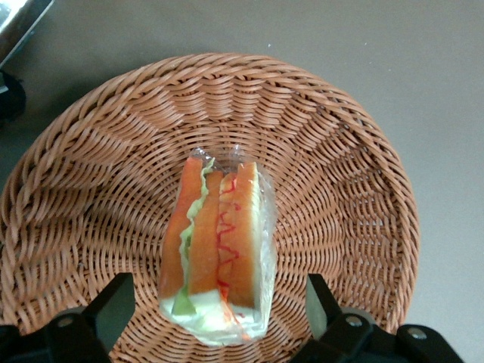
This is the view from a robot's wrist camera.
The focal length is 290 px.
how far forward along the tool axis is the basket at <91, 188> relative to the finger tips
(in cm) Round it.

5 centimeters

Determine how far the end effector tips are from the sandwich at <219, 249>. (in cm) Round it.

4 centimeters

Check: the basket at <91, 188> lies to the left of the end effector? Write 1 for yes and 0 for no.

1

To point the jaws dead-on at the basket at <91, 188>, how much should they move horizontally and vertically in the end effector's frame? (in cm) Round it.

10 centimeters left, then 4 centimeters up

